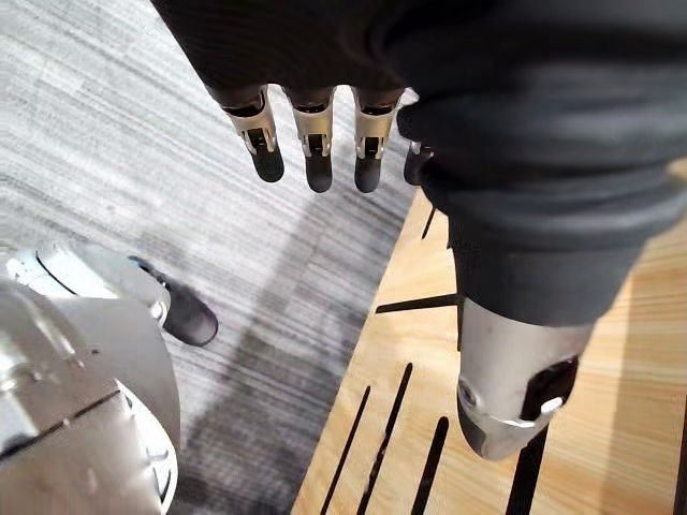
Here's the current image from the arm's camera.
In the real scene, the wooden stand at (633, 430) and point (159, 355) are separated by 29.9 cm, point to point.
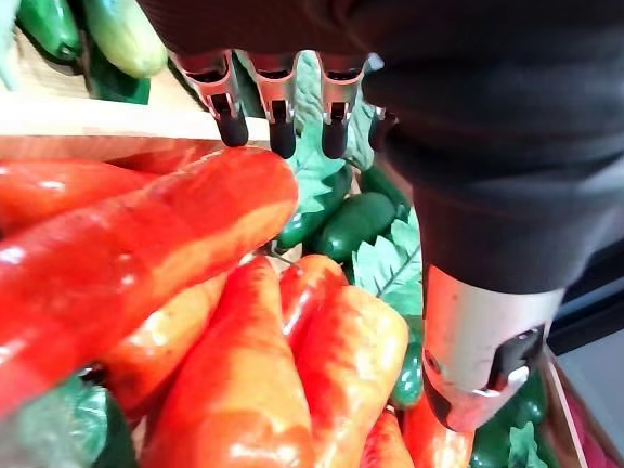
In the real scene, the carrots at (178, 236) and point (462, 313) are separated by 7.5 cm, point to point.
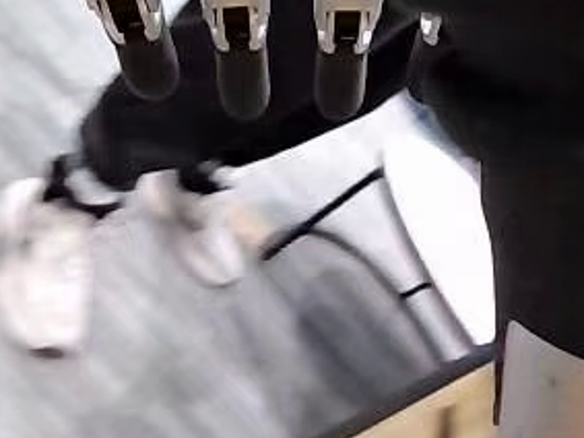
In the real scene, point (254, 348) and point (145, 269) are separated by 25.0 cm, point to point.
